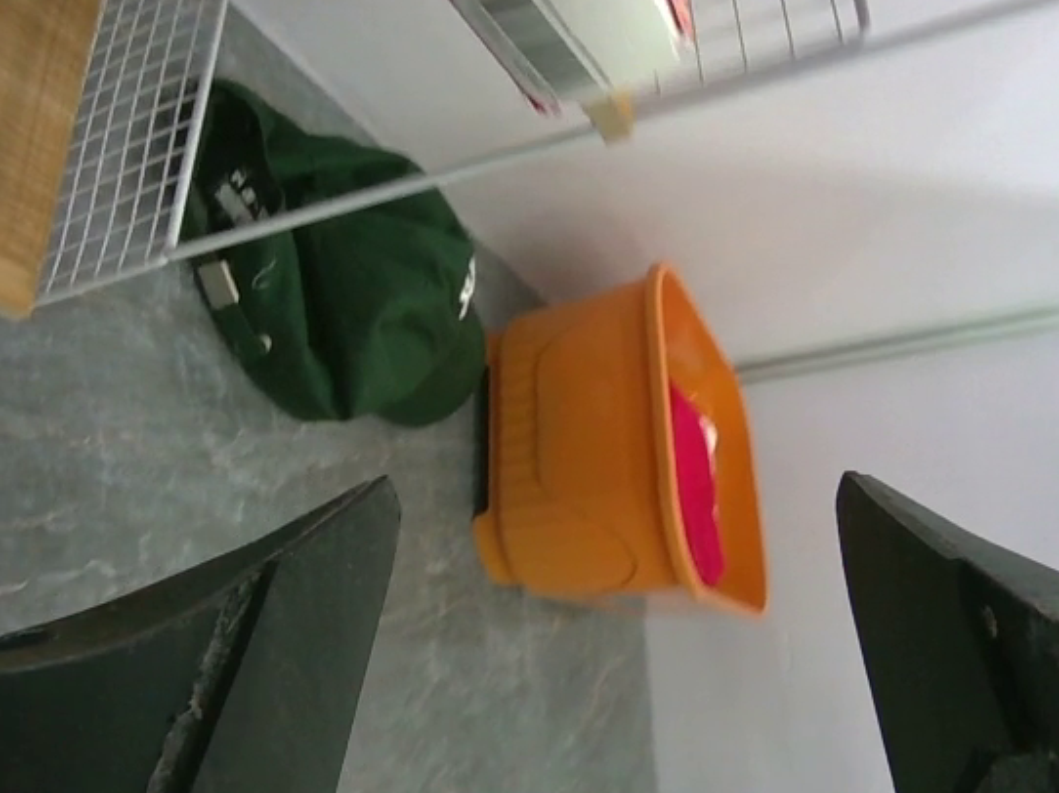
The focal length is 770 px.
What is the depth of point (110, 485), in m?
0.319
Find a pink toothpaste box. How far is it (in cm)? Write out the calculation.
Location: (581, 10)
Edge pixels: (465, 19), (690, 19)
Span in pixels = 690 − 465 = 225 px
True span ≈ 4.5 cm
Distance from the camera = focal length × true span ÷ span in pixels = 770 × 4.5 ÷ 225 = 15.4 cm
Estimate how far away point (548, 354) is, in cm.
60.8
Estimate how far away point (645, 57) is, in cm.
15.8
